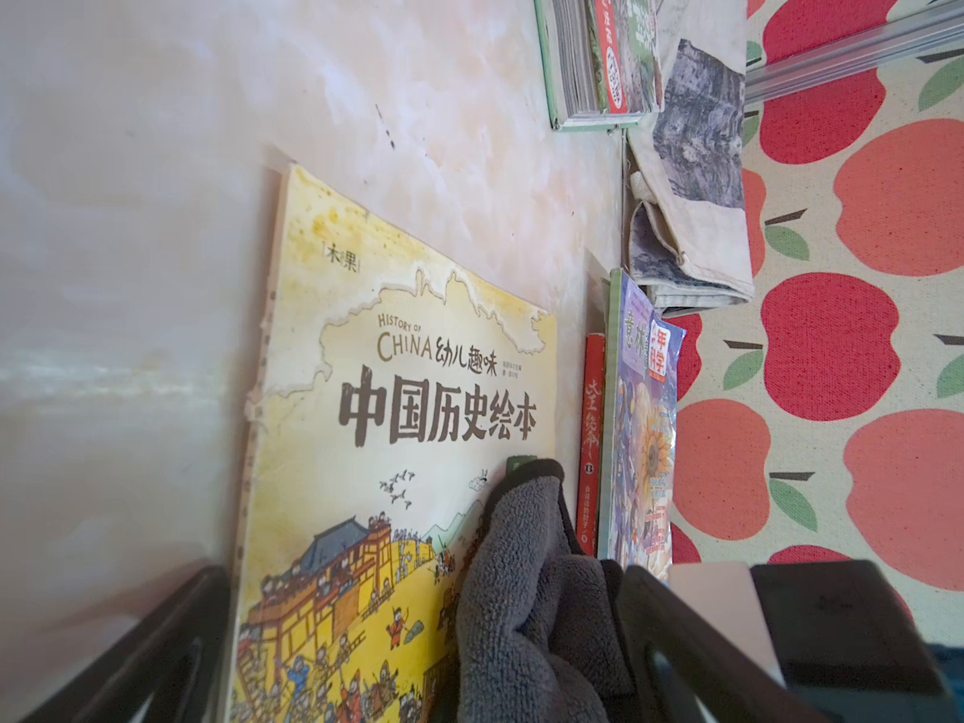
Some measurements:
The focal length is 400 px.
What is the separation between the fingertips and the book @ 404,390 (cm)?
6.6
Where do I need to move, side to side and up and down, to be pointing at the grey fleece cloth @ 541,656 (cm)?
right: 4.3; down: 7.1
Forward gap along the tool axis between gripper tips and the grey fleece cloth (cm)?
2.3
